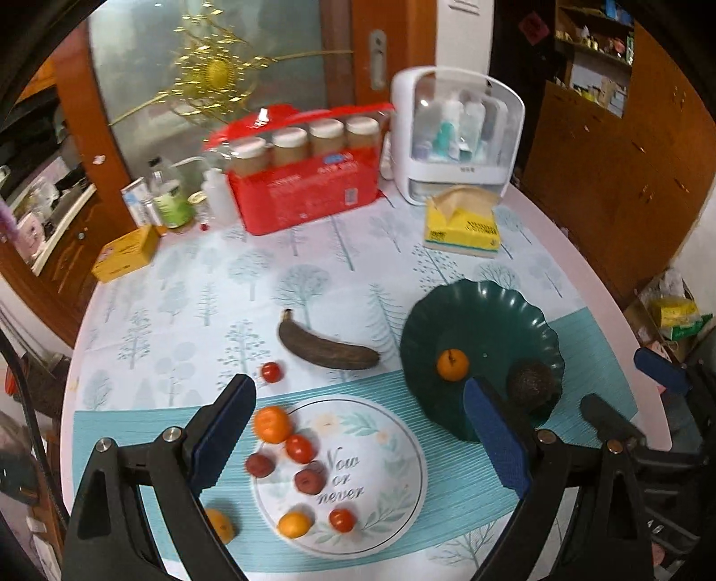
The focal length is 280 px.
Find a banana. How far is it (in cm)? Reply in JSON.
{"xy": [321, 351], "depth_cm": 32.0}
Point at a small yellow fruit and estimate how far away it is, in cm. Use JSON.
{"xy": [294, 525], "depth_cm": 20.3}
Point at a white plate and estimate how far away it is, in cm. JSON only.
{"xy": [371, 456], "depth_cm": 27.2}
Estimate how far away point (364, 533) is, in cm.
21.7
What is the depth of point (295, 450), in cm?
25.5
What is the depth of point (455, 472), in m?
0.253
